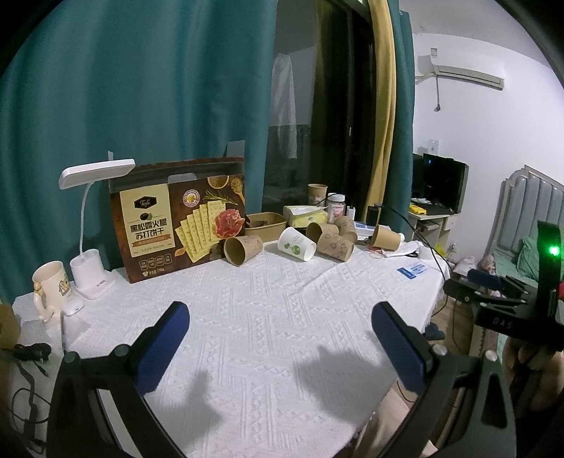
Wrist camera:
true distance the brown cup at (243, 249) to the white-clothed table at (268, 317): 22.4 centimetres
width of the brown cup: 9.8 centimetres
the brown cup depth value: 55.1 centimetres
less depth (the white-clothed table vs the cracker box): the white-clothed table
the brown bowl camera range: 64.0 centimetres
